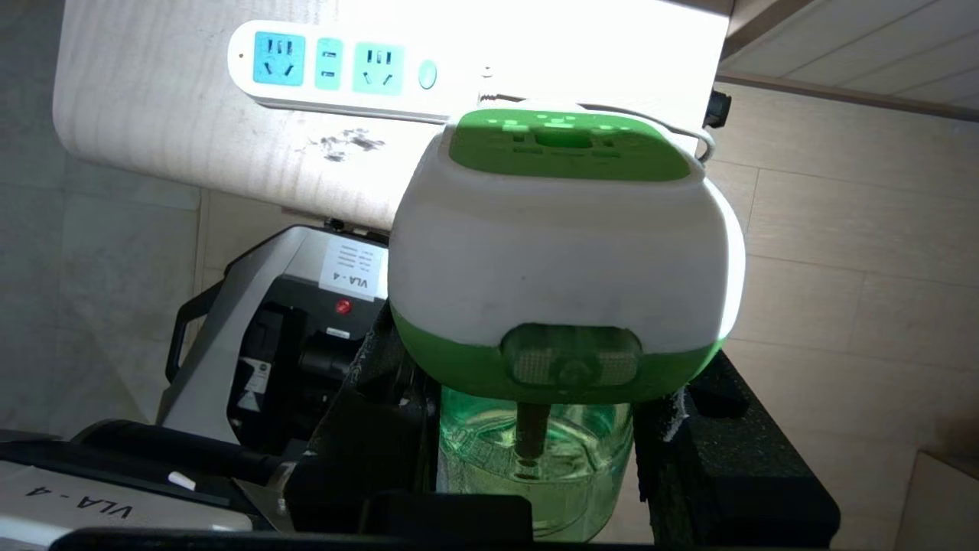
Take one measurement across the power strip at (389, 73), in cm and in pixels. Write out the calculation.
Actual size ≈ 17.8 cm
Endpoints: (228, 57), (481, 83)
Size in the image = √((481 - 228)² + (83 - 57)²) = 254 px
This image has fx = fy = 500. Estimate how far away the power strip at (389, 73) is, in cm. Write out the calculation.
Depth = focal length · actual size / size in the image = 500 · 17.8 / 254 = 35.0 cm
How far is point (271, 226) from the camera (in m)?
1.14
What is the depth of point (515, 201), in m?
0.07
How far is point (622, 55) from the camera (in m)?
0.36
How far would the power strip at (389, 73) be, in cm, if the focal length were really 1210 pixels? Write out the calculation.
Depth = focal length · actual size / size in the image = 1210 · 17.8 / 254 = 84.8 cm
